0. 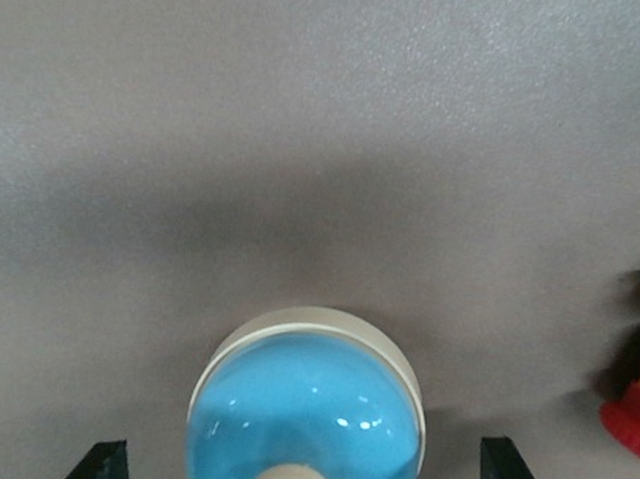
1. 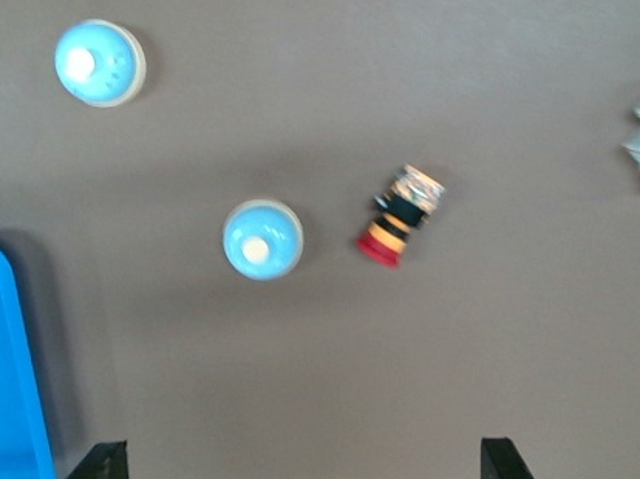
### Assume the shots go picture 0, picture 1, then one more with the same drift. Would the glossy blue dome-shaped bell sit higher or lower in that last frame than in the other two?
Higher

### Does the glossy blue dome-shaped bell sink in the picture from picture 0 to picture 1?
No

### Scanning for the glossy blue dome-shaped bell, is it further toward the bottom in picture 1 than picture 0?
No

